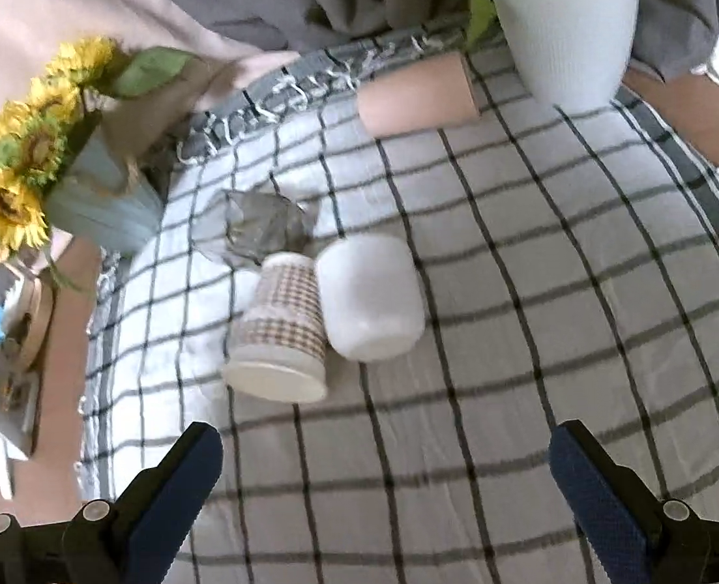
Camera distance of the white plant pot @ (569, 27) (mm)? 237 millimeters.
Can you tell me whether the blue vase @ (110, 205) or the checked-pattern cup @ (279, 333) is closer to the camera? The checked-pattern cup.
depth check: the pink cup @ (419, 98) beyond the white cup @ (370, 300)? Yes.
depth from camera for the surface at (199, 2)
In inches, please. 15.6 inches.
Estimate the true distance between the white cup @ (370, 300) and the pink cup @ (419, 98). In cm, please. 20.3 centimeters.
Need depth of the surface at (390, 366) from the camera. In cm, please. 27.4 centimeters.
